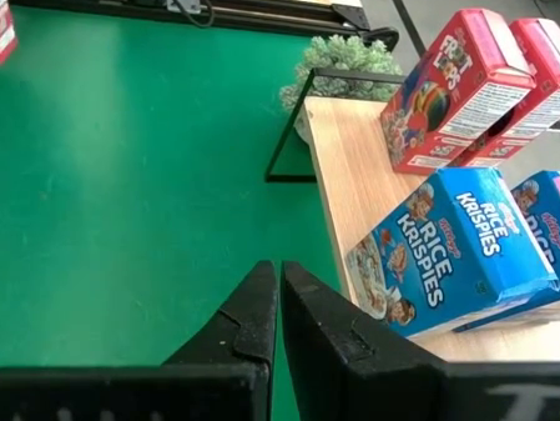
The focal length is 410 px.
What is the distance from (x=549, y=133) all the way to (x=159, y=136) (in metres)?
2.115

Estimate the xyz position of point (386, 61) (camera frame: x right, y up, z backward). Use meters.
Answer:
(0.125, 0.176, -0.494)

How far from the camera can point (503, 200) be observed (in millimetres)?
218

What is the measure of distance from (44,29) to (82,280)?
38.0 centimetres

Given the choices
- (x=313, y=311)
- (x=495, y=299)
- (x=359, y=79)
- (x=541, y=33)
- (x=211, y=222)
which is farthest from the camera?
(x=211, y=222)

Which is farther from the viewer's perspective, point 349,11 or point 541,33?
point 349,11

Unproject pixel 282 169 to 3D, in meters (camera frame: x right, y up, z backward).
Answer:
(0.002, 0.054, -0.537)

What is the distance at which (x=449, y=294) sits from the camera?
0.222 metres

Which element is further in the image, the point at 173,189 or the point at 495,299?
the point at 173,189

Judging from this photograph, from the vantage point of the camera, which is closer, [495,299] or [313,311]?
[313,311]

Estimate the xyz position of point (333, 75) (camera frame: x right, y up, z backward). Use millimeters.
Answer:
(49, 125, -384)

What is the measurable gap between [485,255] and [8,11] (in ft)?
1.795

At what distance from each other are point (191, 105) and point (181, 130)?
4.7 centimetres

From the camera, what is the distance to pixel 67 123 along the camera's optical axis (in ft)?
1.578

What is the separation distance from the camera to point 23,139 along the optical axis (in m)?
0.452

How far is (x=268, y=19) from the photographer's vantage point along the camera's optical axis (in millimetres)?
667

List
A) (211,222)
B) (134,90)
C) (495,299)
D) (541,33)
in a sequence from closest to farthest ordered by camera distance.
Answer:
(495,299) < (541,33) < (211,222) < (134,90)

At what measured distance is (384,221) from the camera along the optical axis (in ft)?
0.899

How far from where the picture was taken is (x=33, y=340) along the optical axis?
35.5cm

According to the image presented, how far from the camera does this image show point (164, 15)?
24.07 inches

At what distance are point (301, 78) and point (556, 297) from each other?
0.353 meters

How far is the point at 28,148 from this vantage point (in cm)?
44.8

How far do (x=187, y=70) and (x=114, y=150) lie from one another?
0.584 feet
